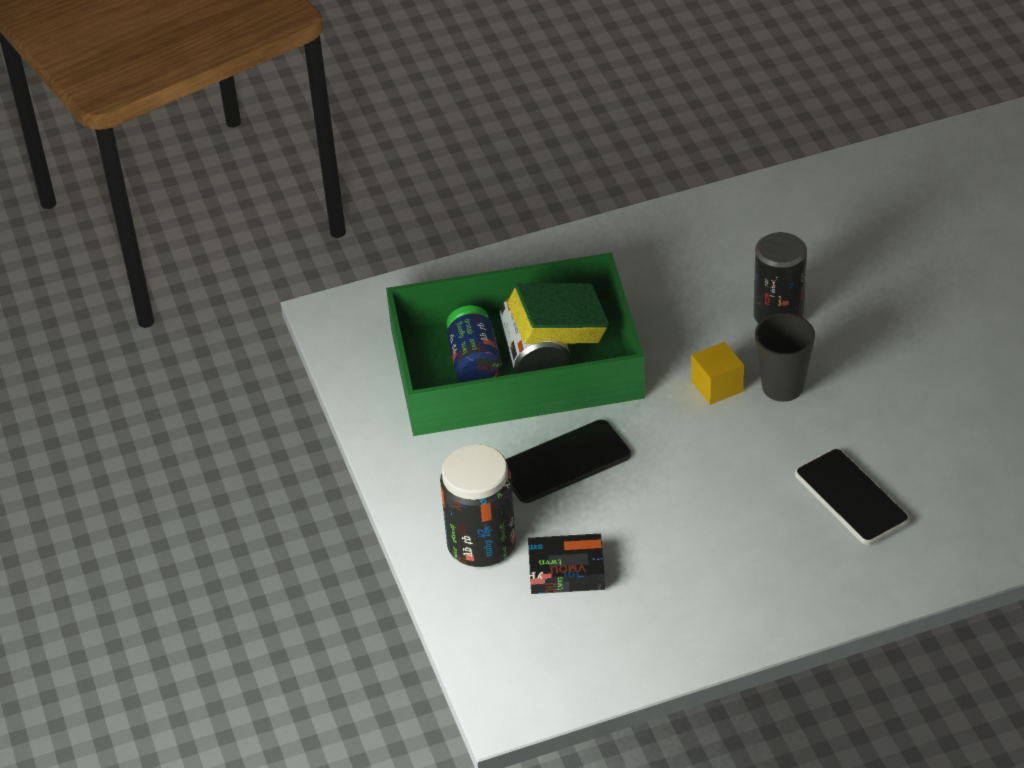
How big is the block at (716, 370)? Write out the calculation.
Actual size ≈ 6.7 cm
Edge pixels: (707, 348), (727, 397)
Apparent size = √((727 − 707)² + (397 − 348)²) = 53 px
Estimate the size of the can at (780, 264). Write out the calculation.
Actual size ≈ 10.5 cm
Edge pixels: (779, 313), (781, 232)
Apparent size = √((781 − 779)² + (313 − 232)²) = 81 px
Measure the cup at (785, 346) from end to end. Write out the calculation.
Actual size ≈ 11.2 cm
Edge pixels: (785, 313), (785, 401)
Apparent size = 401 − 313 = 88 px
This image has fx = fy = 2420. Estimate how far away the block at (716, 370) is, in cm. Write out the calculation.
Depth = focal length × actual size / apparent size = 2420 × 6.7 / 53 = 305.9 cm
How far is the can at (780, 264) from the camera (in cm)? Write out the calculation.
Depth = focal length × actual size / apparent size = 2420 × 10.5 / 81 = 313.7 cm
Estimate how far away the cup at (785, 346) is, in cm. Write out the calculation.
Depth = focal length × actual size / apparent size = 2420 × 11.2 / 88 = 308.0 cm
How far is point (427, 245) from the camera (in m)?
4.220
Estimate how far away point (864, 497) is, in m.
2.946
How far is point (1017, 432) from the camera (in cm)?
302.0
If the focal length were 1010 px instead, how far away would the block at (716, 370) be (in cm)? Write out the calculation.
Depth = focal length × actual size / apparent size = 1010 × 6.7 / 53 = 127.7 cm
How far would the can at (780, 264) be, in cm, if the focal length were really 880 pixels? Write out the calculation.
Depth = focal length × actual size / apparent size = 880 × 10.5 / 81 = 114.1 cm
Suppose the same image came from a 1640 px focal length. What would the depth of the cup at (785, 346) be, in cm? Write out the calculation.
Depth = focal length × actual size / apparent size = 1640 × 11.2 / 88 = 208.7 cm
